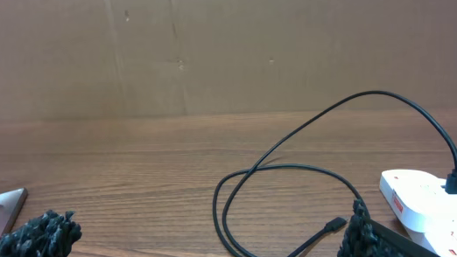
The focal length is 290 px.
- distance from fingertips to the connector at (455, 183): 28.4 centimetres
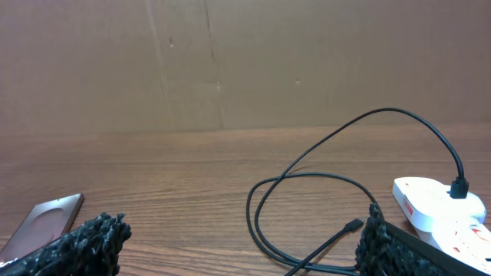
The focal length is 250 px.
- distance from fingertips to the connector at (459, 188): 28.4 centimetres
